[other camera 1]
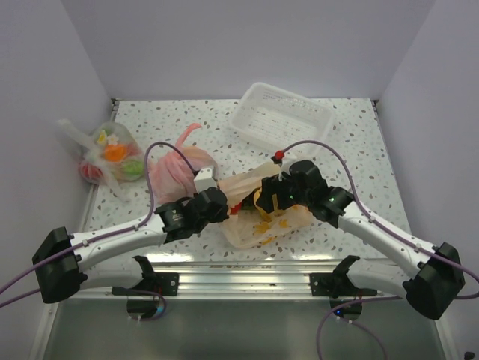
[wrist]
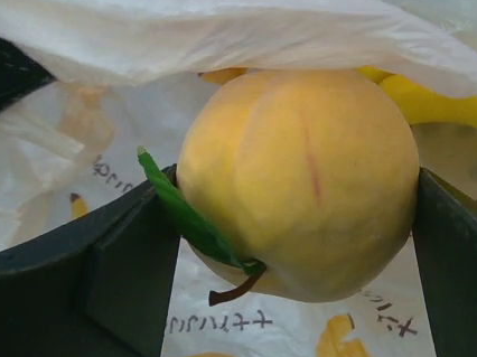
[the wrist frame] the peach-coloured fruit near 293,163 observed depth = 4in
